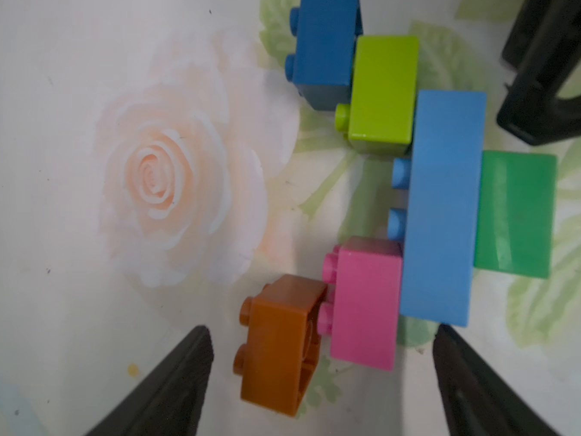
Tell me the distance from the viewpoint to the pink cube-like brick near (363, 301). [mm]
92 millimetres
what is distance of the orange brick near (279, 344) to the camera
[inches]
3.8 inches
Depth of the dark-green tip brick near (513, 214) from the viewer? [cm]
8.5 centimetres
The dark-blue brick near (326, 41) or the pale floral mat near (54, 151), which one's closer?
the dark-blue brick
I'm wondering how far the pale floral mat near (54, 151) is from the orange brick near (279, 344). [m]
0.164 metres
